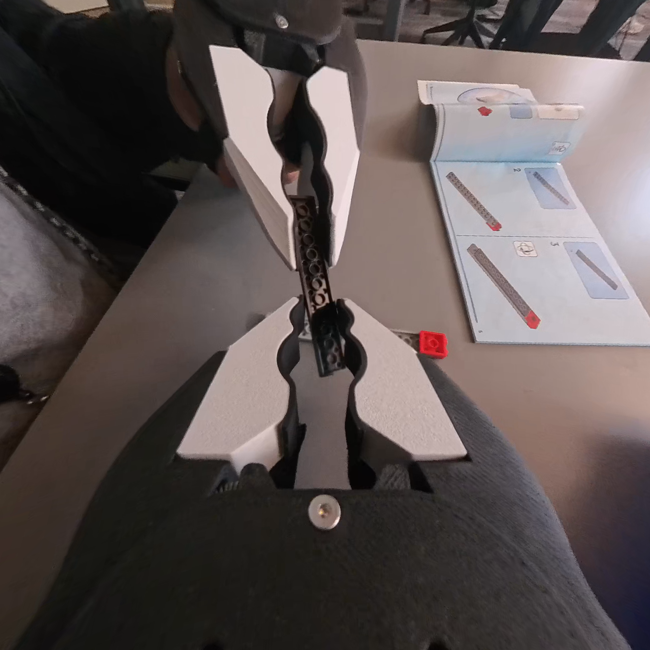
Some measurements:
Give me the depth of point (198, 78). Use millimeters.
Looks like 118 mm.
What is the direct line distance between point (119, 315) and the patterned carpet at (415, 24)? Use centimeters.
roughly 370.6 cm
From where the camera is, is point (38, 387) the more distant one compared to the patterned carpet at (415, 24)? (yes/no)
no
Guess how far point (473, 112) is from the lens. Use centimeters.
That's 25.4 cm.
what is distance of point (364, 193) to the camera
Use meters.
Around 0.254 m.
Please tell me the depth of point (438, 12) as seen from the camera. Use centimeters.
That's 264.7 cm.
